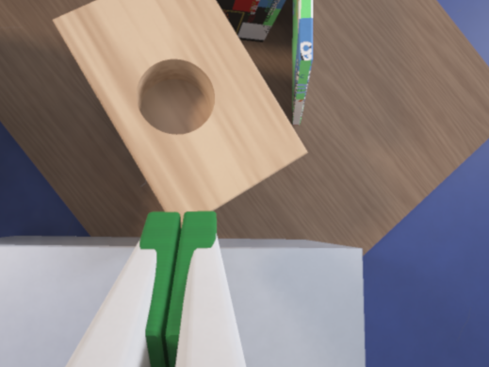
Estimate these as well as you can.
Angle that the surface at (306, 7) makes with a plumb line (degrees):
73 deg
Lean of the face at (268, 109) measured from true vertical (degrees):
90 deg
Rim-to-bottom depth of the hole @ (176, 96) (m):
0.018 metres
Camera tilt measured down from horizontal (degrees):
76 deg
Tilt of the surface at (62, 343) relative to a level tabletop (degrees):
0 deg
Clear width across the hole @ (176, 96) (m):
0.027 metres
